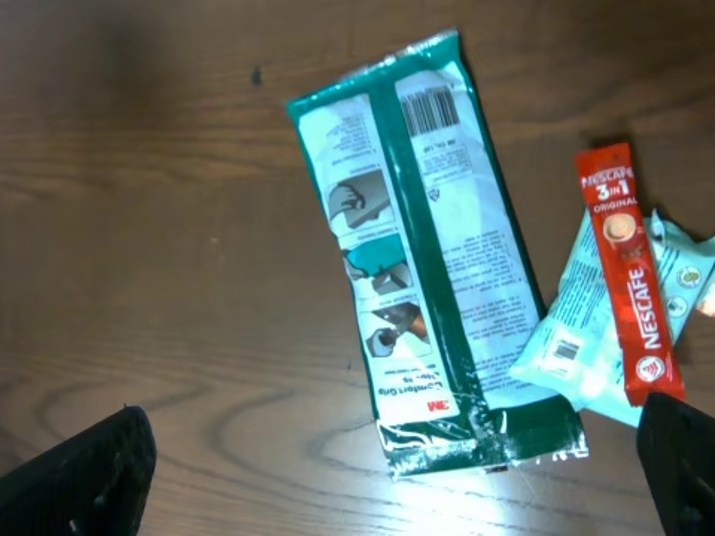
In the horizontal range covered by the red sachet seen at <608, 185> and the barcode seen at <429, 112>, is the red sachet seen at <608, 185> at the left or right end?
right
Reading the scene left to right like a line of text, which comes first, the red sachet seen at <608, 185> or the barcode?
the barcode
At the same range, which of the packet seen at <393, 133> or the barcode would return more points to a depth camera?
the packet
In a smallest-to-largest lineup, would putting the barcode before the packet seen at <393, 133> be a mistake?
no
